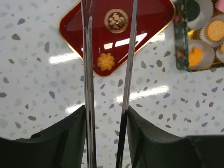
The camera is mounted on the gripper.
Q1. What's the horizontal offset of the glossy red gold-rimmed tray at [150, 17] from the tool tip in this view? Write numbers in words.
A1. right ten centimetres

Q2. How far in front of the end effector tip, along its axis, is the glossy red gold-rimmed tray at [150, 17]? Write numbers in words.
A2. twenty-five centimetres

